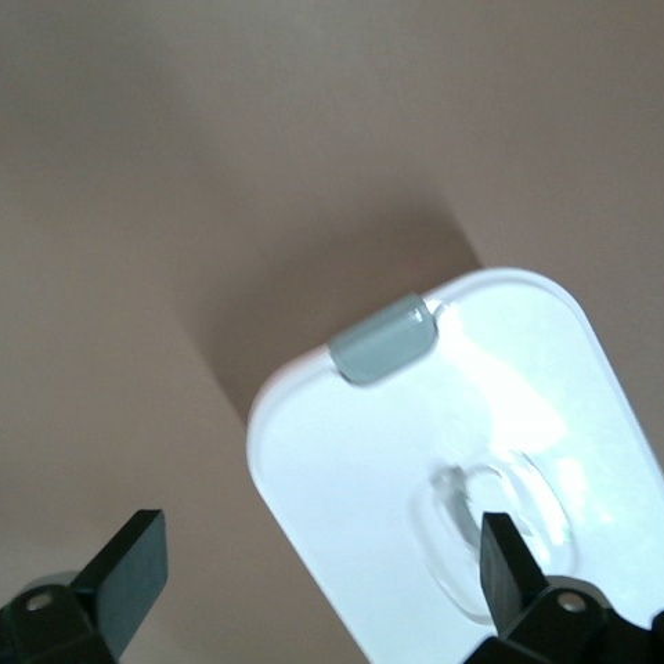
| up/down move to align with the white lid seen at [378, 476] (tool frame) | down by 4.3 cm |
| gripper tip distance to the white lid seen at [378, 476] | 18.6 cm |
